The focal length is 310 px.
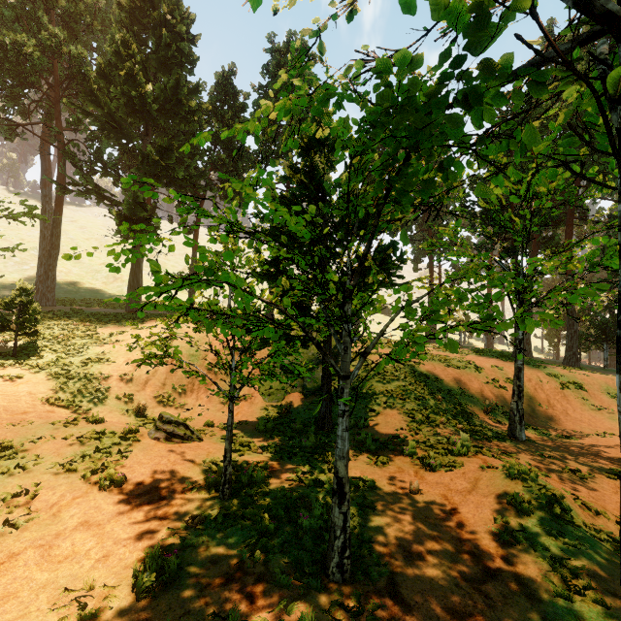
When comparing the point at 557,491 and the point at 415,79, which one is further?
the point at 557,491

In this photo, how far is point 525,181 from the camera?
14172 millimetres

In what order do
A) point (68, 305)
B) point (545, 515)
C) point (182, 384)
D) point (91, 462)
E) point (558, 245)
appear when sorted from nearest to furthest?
point (545, 515) < point (91, 462) < point (182, 384) < point (68, 305) < point (558, 245)

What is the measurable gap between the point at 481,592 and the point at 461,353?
21019 mm

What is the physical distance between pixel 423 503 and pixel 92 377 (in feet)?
47.1

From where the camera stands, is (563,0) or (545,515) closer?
(563,0)

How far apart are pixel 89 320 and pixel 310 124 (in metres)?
20.9

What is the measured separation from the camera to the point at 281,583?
4777mm

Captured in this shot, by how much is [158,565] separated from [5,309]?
16102mm

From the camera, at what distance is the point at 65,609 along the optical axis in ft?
14.0

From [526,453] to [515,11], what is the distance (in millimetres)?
14079

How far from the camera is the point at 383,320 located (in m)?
59.7

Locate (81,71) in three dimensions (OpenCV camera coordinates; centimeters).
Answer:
(-1780, -1855, 2408)

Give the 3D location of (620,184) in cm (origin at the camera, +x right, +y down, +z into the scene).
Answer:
(269, -109, 270)

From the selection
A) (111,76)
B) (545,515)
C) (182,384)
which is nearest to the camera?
(545,515)

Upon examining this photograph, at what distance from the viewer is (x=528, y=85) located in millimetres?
2443

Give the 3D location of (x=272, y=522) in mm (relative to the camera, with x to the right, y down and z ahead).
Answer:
(-755, 4174, 6113)

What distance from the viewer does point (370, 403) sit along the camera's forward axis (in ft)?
50.6

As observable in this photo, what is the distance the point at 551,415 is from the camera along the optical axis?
707 inches

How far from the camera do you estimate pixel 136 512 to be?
662 cm

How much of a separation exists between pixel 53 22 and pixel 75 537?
37.3 meters

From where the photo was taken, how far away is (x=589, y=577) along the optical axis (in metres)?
5.13
